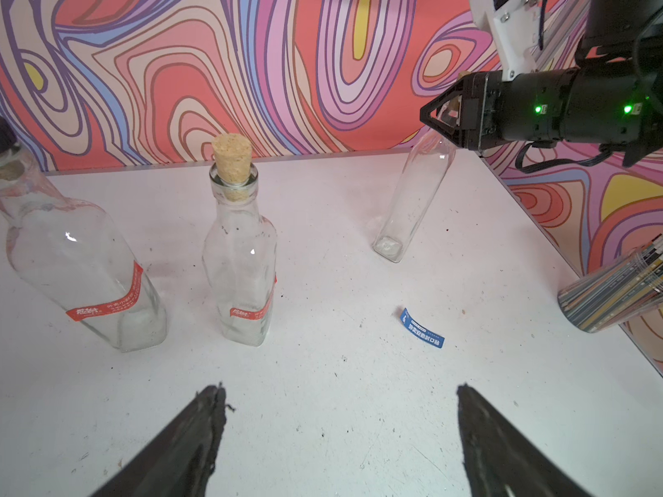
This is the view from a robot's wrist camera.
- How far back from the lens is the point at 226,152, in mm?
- 159 millimetres.
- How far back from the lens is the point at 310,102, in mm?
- 551 millimetres.
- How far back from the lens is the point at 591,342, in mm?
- 490 millimetres.
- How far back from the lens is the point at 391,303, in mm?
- 454 millimetres.
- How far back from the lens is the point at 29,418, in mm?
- 295 millimetres.
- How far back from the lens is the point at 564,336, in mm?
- 484 millimetres.
